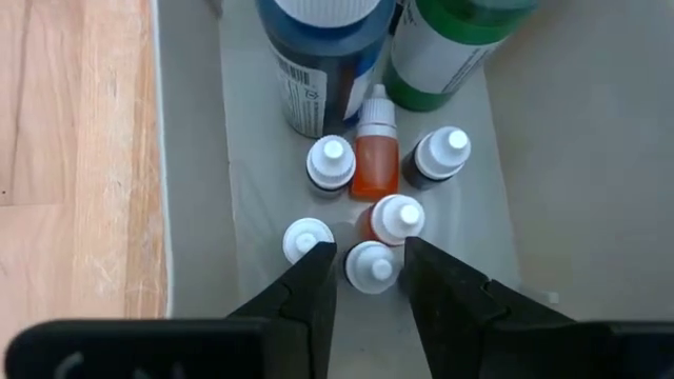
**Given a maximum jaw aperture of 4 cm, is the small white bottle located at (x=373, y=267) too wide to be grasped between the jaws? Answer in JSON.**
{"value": false}

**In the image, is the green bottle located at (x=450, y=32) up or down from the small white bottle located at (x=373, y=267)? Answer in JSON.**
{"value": "up"}

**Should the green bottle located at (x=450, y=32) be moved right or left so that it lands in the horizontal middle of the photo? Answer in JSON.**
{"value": "left"}

